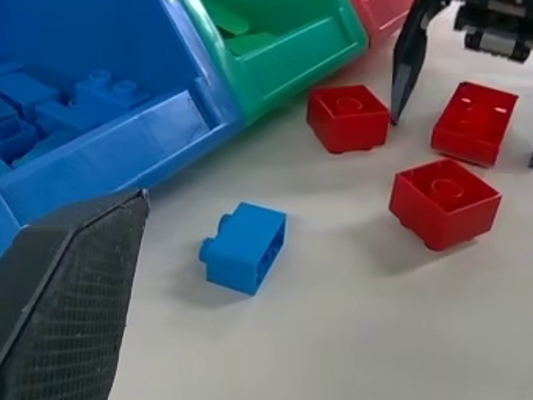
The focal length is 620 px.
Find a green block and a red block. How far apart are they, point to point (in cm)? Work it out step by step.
Green block: pixel (279, 52), depth ~ 29.2 cm
Red block: pixel (439, 200), depth ~ 24.7 cm
Gap across the image ~ 9.6 cm
Depth gap = 29.2 - 24.7 = 4.5 cm
Distance = sqrt(gap across the image**2 + depth gap**2) = sqrt(9.6**2 + 4.5**2) = 10.6 cm
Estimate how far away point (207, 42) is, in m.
0.259
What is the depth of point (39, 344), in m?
0.063
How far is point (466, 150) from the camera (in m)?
0.304
